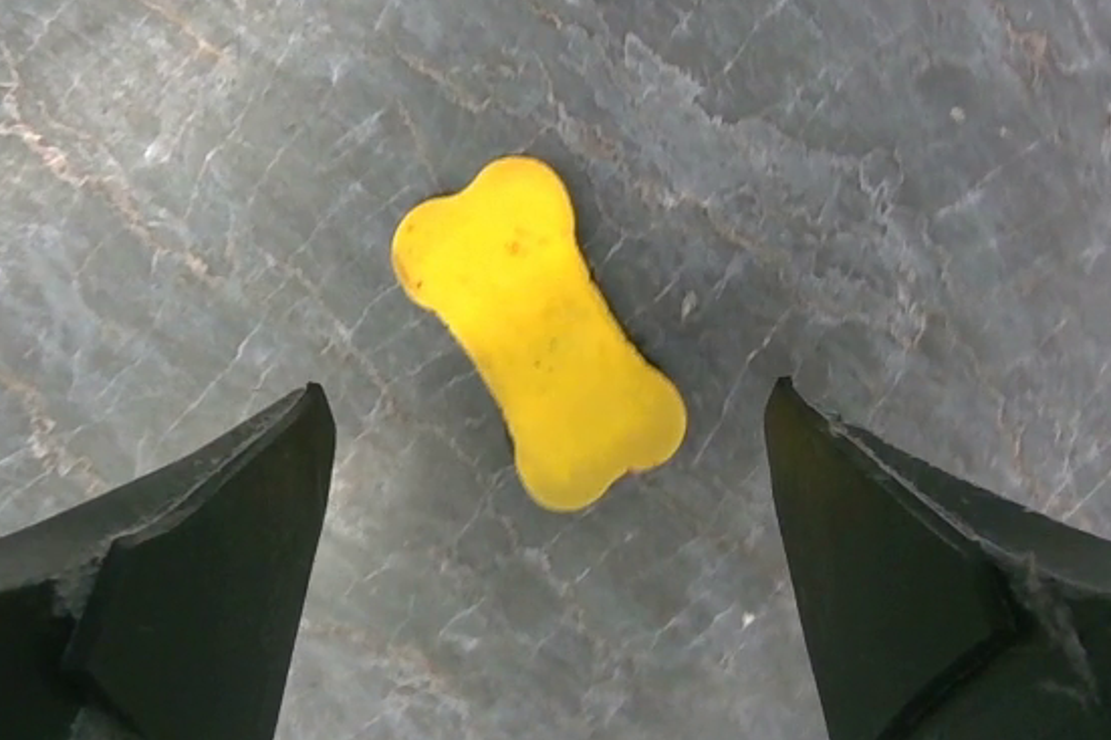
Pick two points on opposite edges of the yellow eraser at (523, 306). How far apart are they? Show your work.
Actual size ≈ 6.8 cm
Endpoints: (458, 193), (620, 476)
Apparent size = sqrt((620 - 458)^2 + (476 - 193)^2) = 326 px
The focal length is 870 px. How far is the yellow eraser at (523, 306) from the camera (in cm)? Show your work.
Depth = focal length * actual size / apparent size = 870 * 6.8 / 326 = 18.1 cm
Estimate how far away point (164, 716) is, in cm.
8.6
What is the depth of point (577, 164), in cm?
19.2
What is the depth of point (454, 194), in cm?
19.1
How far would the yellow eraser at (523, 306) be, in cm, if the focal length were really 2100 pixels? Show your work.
Depth = focal length * actual size / apparent size = 2100 * 6.8 / 326 = 43.8 cm
